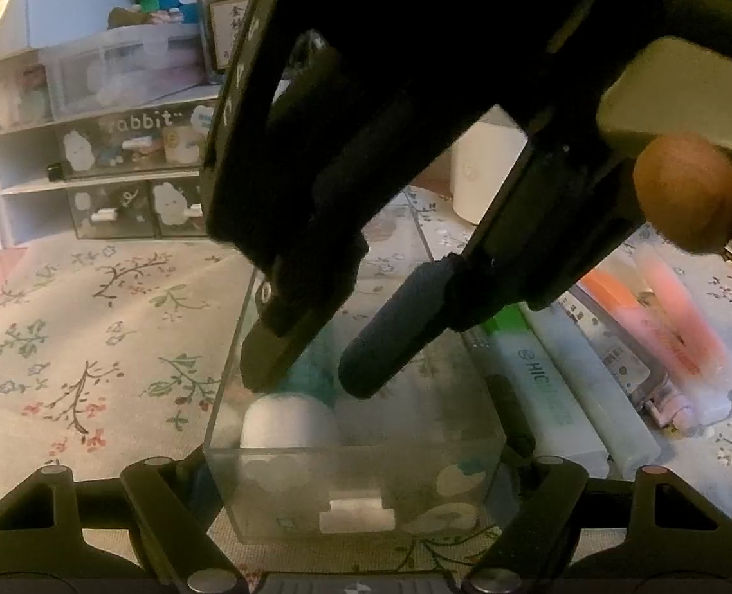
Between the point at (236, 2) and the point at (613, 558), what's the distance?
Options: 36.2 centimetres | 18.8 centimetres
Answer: 36.2 centimetres
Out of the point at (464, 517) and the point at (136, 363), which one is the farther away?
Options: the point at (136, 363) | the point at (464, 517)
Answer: the point at (136, 363)
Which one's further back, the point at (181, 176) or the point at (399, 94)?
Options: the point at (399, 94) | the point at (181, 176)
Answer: the point at (181, 176)
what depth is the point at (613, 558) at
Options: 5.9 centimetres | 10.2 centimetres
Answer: 5.9 centimetres
